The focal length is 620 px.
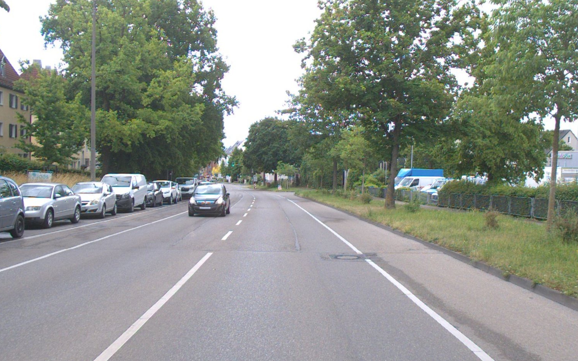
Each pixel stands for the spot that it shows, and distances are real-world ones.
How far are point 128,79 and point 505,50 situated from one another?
123 ft

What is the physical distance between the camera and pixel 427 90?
86.8 feet

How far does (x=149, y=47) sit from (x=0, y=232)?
135 feet

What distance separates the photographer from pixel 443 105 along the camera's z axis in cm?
2789

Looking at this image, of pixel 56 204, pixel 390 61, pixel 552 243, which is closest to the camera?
pixel 552 243

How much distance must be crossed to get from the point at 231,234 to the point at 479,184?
23.6m

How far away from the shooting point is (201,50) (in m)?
66.0

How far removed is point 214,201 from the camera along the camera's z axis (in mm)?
28568

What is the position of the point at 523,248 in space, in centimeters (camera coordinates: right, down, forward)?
(456, 126, 1198)

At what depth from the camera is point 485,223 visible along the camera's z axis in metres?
17.0

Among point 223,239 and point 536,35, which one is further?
point 223,239

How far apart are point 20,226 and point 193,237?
15.1 feet

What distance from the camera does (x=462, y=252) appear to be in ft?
43.2

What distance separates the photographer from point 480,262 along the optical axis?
11894 mm

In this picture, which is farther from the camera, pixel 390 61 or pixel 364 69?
pixel 364 69

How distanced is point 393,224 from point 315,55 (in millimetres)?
12484

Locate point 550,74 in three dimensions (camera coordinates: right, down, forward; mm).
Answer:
(5960, -2312, 14048)

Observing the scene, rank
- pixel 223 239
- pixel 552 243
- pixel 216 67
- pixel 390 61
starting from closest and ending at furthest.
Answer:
1. pixel 552 243
2. pixel 223 239
3. pixel 390 61
4. pixel 216 67

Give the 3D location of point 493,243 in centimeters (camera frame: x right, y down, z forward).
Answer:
(451, 132, 1361)

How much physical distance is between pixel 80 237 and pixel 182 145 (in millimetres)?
41767

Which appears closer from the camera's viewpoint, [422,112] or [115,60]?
[422,112]

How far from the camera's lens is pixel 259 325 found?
6.85 metres

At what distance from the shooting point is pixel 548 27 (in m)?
13.4
